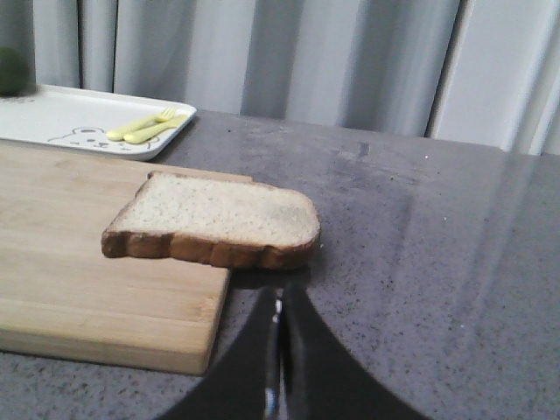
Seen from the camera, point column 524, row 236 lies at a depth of 415 mm.
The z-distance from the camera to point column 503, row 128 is 726 mm.
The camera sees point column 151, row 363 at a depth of 210 mm.
